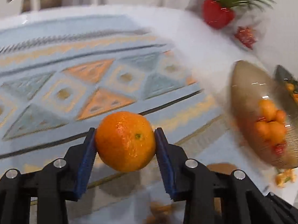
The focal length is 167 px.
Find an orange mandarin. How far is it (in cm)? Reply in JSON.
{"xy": [125, 141], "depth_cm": 9.6}
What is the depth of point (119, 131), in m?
0.099
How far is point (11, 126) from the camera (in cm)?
17.2
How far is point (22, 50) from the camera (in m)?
0.255
